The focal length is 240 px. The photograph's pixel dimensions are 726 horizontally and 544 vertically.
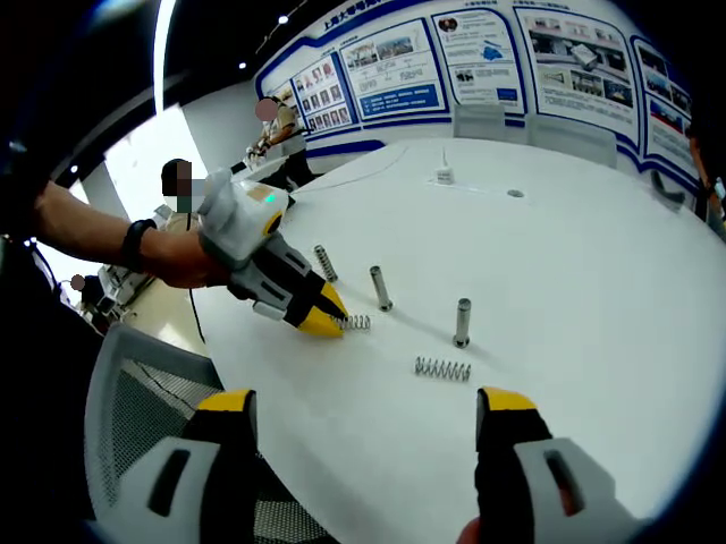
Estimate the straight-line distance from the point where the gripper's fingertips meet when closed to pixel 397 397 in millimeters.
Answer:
87

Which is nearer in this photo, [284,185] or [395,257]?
[395,257]

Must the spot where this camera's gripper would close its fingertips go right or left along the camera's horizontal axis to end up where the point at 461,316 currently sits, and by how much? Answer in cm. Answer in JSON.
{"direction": "right", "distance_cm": 7.5}

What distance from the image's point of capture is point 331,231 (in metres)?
0.467

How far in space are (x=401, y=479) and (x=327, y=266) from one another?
0.272m

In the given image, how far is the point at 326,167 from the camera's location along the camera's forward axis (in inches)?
139.74

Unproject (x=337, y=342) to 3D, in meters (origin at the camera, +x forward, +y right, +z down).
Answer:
(0.260, -0.034, 0.070)

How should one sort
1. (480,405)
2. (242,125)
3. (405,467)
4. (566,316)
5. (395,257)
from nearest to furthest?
(480,405) → (405,467) → (566,316) → (395,257) → (242,125)

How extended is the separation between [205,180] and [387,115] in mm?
2762

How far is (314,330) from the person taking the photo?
239mm

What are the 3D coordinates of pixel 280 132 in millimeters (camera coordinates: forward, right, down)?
(1845, -826, -1415)

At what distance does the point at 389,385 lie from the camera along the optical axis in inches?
8.15

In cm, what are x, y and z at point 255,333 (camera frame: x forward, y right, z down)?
(30.3, -15.7, 7.5)

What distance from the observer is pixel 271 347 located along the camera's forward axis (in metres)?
0.278

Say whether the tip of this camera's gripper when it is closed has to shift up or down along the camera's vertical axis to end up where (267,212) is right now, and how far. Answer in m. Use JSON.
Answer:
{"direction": "up", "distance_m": 0.117}

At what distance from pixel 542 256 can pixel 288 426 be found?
37.8 cm

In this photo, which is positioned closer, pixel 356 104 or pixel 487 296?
pixel 487 296

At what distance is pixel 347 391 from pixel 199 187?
0.220 metres

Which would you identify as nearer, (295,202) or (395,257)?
(395,257)

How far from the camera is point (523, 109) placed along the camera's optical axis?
1253 mm

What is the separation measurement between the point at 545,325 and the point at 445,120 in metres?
2.366

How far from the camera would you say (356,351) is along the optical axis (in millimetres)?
245

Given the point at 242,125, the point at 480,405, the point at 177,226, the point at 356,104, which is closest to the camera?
the point at 480,405

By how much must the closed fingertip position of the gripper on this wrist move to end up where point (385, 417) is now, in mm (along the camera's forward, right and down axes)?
(59, 11, 58)

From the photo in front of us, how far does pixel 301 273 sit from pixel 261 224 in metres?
0.083

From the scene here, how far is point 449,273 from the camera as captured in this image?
29.7 cm

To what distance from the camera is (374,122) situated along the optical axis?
2.393 meters
